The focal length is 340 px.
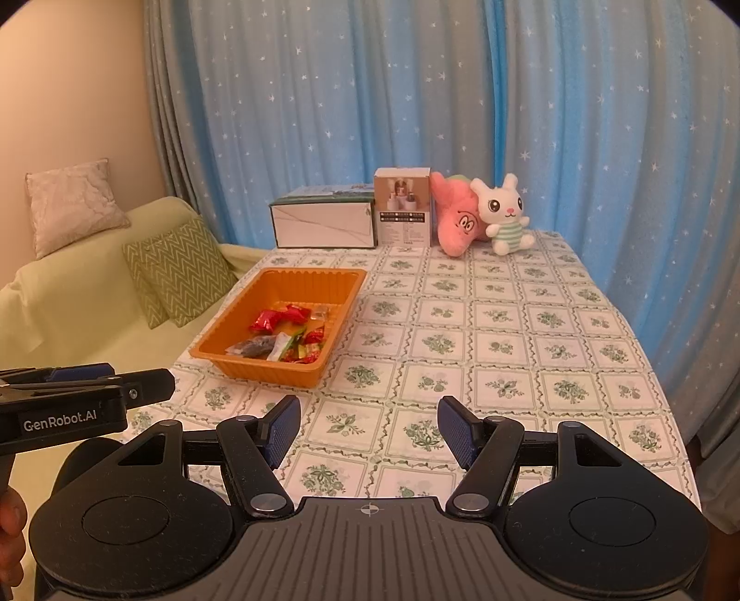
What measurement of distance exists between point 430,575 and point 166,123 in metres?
1.863

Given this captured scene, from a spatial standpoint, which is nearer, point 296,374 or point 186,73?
point 296,374

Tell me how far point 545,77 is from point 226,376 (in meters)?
1.004

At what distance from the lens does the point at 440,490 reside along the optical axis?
33.3 cm

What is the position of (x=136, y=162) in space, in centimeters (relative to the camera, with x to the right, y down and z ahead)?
(-117.2, -79.3, 131.9)

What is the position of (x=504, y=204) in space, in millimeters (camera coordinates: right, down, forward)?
(309, -263, 716)

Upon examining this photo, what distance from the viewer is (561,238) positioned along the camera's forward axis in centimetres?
84.5

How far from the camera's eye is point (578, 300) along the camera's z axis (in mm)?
595

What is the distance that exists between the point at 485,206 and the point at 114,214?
1391 millimetres

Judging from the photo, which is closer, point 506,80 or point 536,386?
point 536,386

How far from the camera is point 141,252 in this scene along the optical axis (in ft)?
3.849

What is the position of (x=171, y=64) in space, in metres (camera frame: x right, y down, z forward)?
(-0.907, -1.179, 1.066)

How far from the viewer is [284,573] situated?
4.0 centimetres

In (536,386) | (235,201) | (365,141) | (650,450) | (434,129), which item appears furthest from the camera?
(235,201)

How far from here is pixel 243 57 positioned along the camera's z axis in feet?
3.342

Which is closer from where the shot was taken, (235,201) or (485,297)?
(485,297)

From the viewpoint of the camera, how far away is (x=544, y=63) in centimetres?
62.6

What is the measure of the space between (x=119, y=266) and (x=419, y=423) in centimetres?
135.3

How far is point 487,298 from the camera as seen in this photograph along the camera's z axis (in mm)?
625

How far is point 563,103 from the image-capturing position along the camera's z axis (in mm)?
680

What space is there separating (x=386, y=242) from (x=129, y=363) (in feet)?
3.379

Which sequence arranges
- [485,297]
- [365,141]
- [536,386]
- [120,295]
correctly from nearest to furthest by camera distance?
[536,386] → [485,297] → [365,141] → [120,295]

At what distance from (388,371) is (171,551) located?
464mm
